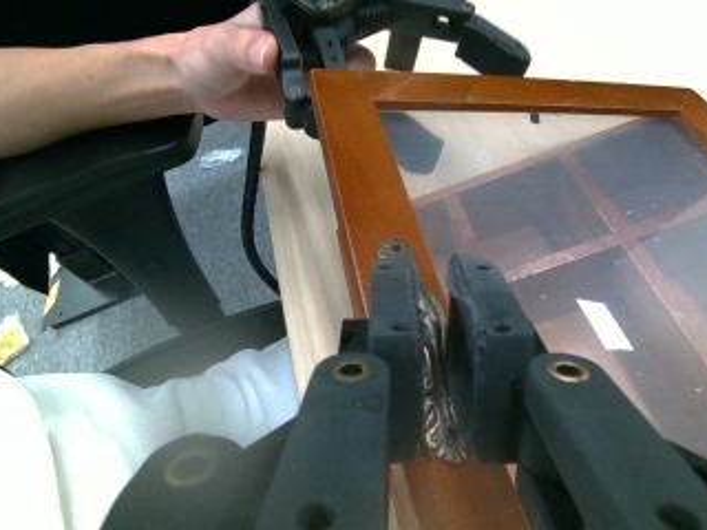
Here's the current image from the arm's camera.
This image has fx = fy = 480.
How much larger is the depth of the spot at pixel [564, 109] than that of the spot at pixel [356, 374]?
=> 156mm.
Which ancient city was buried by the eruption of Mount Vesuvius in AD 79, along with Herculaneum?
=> Pompeii
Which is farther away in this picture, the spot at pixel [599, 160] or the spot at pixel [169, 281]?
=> The spot at pixel [169, 281].
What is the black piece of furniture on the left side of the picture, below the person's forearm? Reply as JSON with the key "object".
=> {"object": "chair"}
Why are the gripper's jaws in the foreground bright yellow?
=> The gripper's jaws in the foreground are not yellow; they are dark grey or black.
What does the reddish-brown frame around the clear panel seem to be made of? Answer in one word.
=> Wood
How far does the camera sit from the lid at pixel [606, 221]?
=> 185mm.
